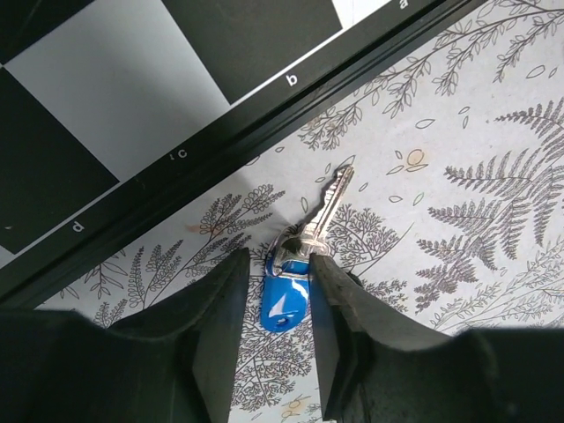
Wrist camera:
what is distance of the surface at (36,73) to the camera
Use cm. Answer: I'd say 8.2 cm.
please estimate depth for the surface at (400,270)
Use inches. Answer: That's 7.4 in.
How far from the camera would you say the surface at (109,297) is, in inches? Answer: 5.6 in, roughly.
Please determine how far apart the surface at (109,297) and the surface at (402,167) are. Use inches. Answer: About 4.9 in apart.
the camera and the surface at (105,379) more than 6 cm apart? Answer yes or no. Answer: no
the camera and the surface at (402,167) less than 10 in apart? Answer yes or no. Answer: yes
